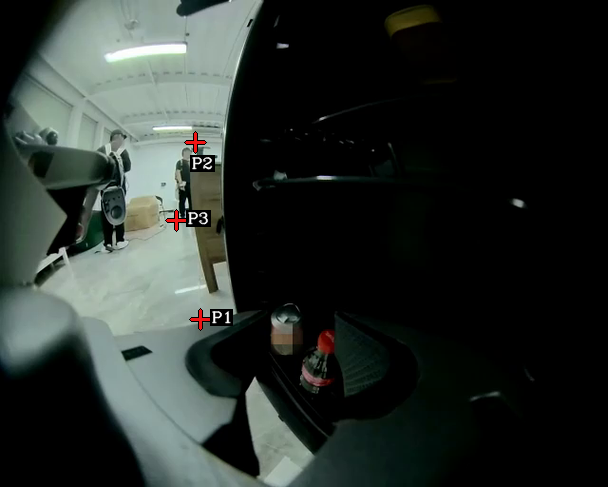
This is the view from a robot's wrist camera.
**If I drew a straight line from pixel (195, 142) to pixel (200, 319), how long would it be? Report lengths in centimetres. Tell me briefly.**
Somewhere around 586 cm.

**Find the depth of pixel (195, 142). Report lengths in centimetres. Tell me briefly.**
Around 373 cm.

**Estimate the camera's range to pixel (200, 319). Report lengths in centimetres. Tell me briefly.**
Depth: 60 cm.

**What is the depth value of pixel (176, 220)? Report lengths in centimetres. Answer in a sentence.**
I'd say 281 cm.

